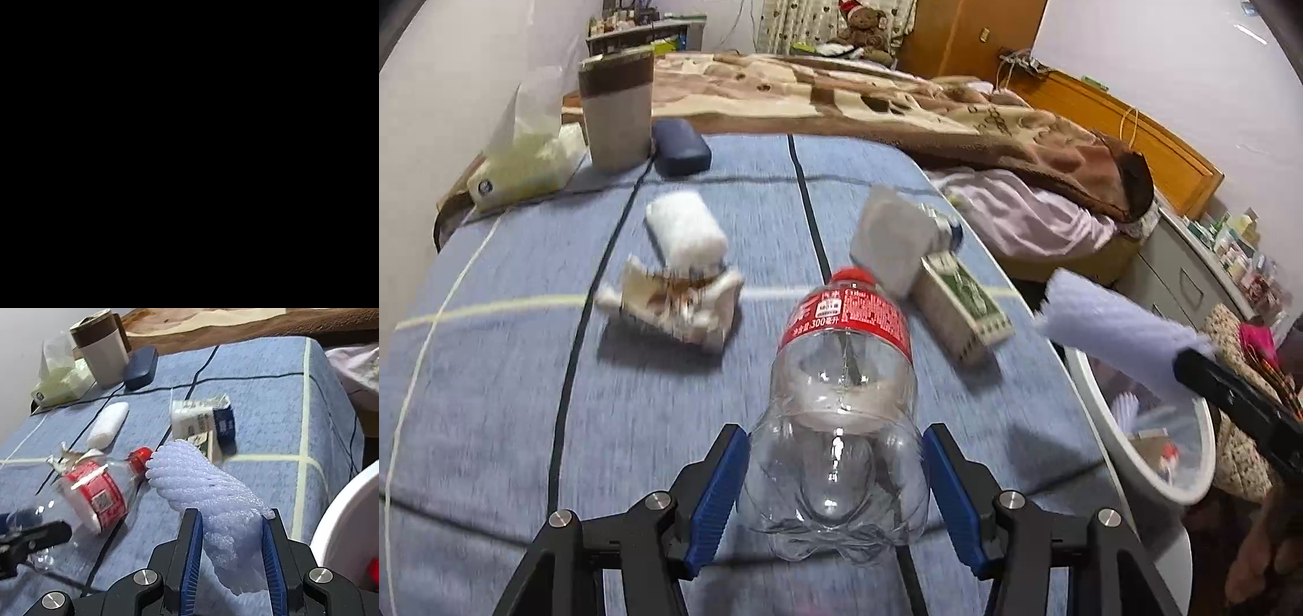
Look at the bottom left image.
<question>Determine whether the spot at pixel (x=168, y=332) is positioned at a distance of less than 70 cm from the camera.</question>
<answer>No.</answer>
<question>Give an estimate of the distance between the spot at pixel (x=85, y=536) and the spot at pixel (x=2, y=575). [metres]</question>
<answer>0.132 m.</answer>
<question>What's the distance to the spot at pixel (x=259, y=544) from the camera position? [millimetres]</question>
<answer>118 mm.</answer>
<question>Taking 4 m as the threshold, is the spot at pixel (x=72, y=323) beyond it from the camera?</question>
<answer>No.</answer>
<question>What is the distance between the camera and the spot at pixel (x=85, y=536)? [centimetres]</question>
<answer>28.4 cm.</answer>
